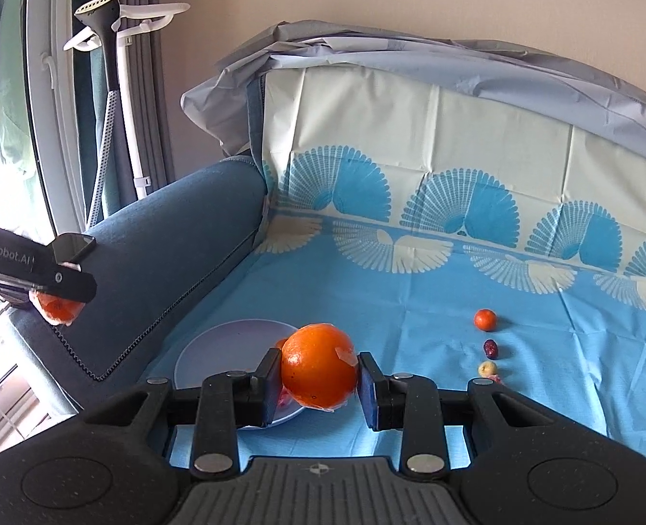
the point at x=263, y=144 distance from lens (centimeters) = 81.3
measured distance the larger orange at x=319, y=366 to the garment steamer stand at x=107, y=15 (centimeters) = 91.0
more remote of the point at x=250, y=363 and the point at x=479, y=387 = point at x=250, y=363
closer one (the point at x=577, y=55, the larger orange at x=319, y=366) = larger orange at x=319, y=366
the plate at x=223, y=342 camera distance (centimeters) = 48.8
